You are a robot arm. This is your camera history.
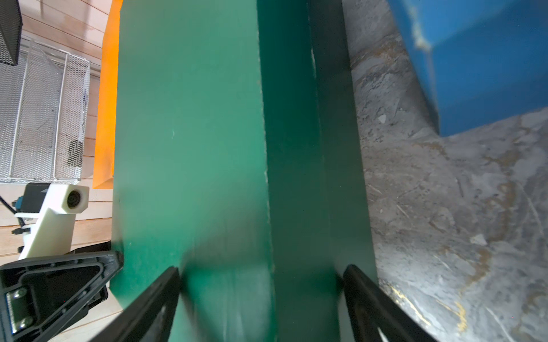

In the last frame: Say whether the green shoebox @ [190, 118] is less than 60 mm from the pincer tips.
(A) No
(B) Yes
(A) No
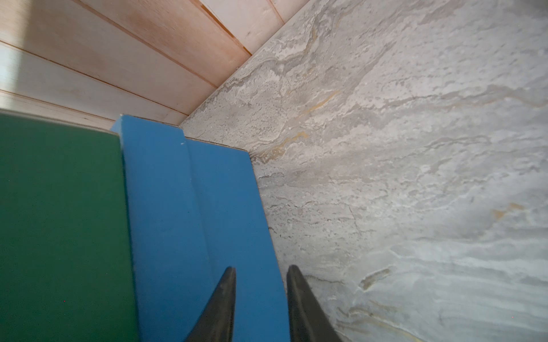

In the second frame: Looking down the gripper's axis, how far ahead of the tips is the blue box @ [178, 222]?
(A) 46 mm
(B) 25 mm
(B) 25 mm
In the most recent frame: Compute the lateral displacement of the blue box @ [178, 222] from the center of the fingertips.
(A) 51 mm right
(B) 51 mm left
(B) 51 mm left
